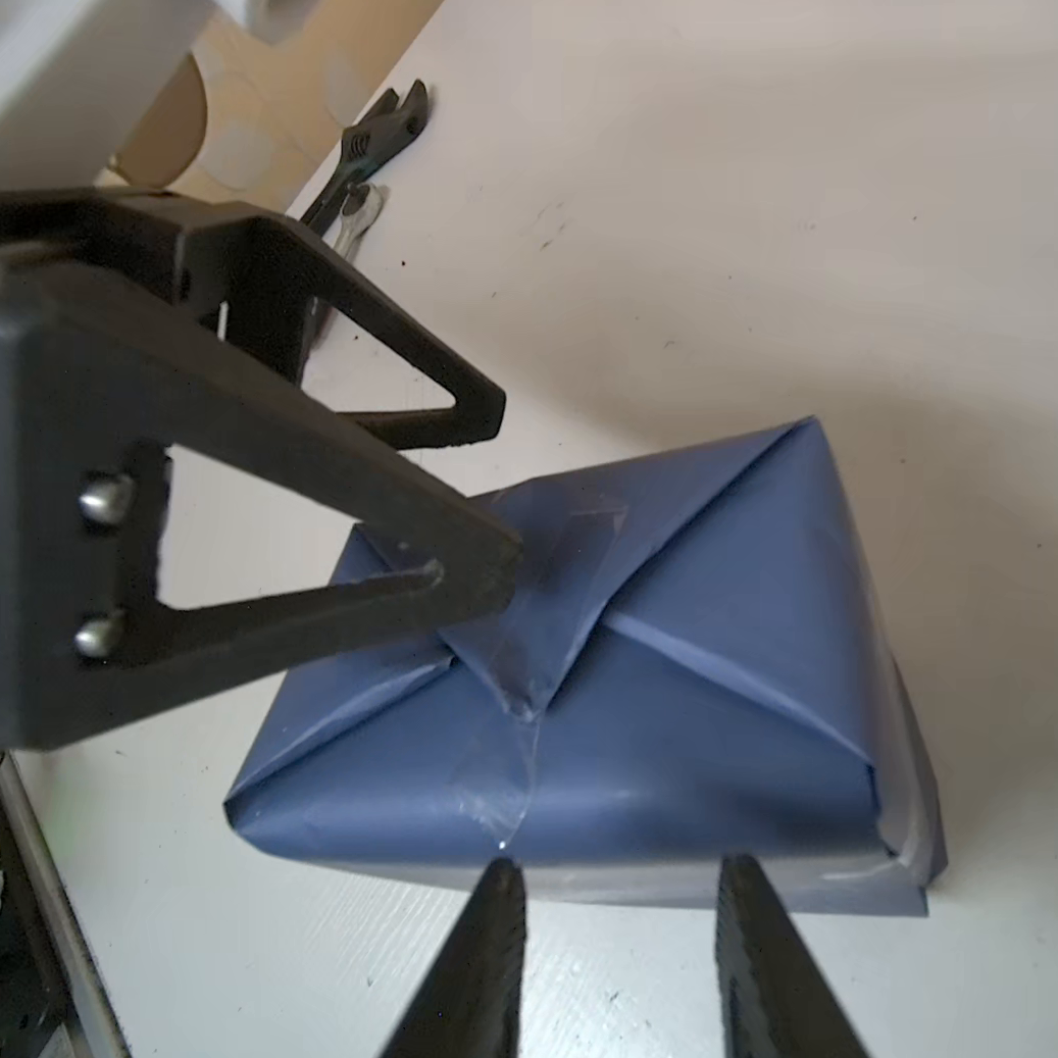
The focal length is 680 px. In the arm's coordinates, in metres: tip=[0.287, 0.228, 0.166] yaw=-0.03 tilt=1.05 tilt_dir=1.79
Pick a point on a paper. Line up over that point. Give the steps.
Paper: at (678, 744)
Spot straight below the gripper: (807, 916)
Error right in the image ~ 0.005 m, ignoring height (the point only appears left of the landing spot because of the viewpoint)
Error up in the image ~ 0.022 m
Image right, in the arm's axes = (cos(yaw), sin(yaw)) = (cos(-0.03), sin(-0.03)) = (1.000, -0.030)
Image up, in the arm's axes = (-sin(yaw), cos(yaw)) = (0.030, 1.000)
Move = error right * image right + error up * image up = 0.005 * (1.000, -0.030) + 0.022 * (0.030, 1.000) = (0.006, 0.022) m
Goal = tip + move = (0.287, 0.228) + (0.006, 0.022) = (0.293, 0.250) m
Length of the move = sqrt(0.006**2 + 0.022**2) = 0.023 m
Lined up before moving (within 0.02 m)? 0.023 >= 0.02, so no
